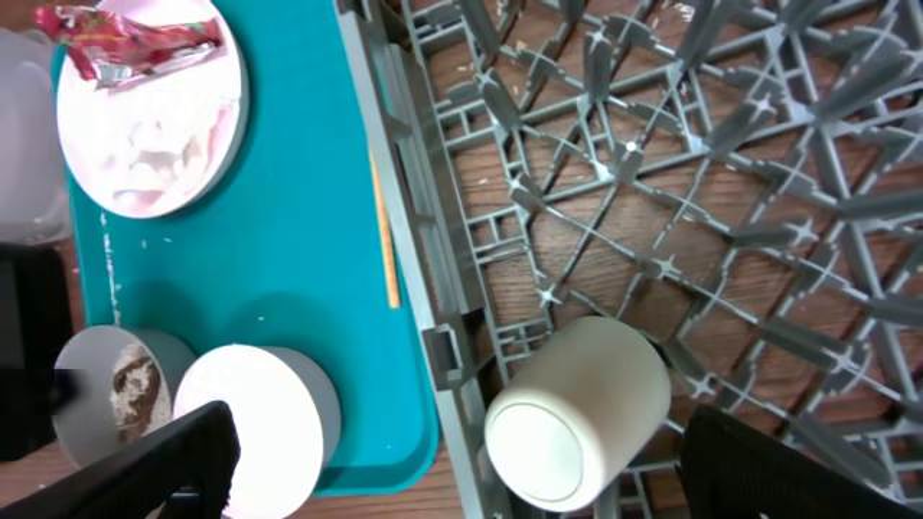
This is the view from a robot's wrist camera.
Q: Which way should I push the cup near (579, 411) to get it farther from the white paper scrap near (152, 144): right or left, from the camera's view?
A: right
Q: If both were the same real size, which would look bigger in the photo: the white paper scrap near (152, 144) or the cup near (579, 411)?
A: the cup
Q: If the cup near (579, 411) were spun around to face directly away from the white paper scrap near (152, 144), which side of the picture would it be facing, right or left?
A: right
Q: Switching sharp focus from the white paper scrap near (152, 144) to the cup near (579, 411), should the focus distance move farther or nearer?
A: nearer
